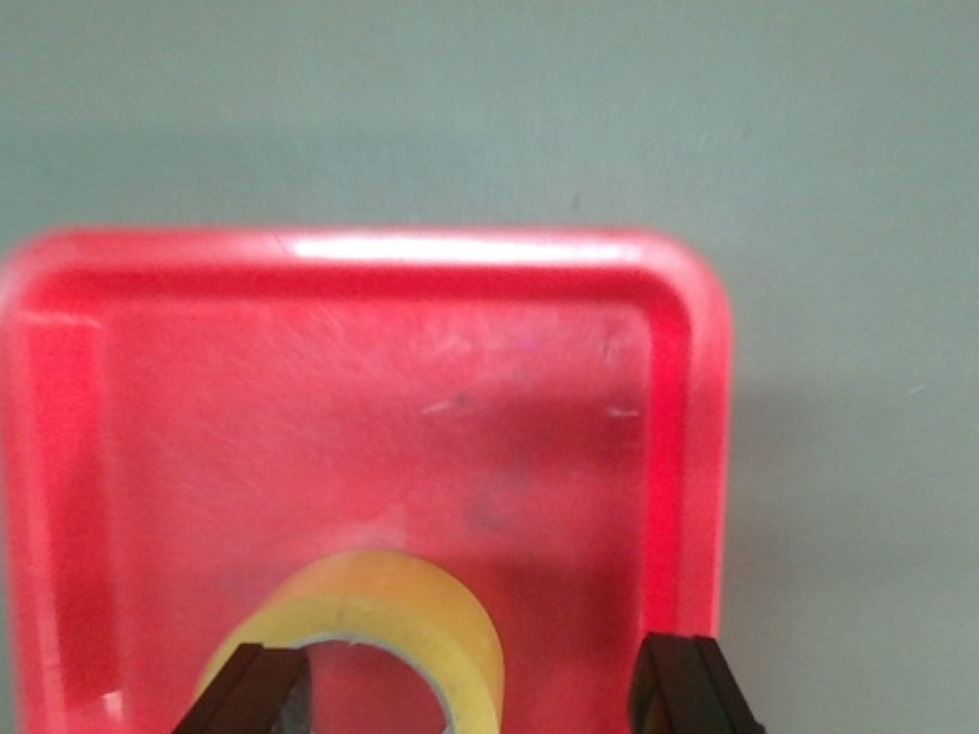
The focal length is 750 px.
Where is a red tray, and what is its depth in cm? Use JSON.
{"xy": [230, 407], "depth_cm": 29.3}
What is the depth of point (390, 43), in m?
0.272
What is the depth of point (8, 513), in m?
0.275
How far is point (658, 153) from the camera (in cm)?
27.6
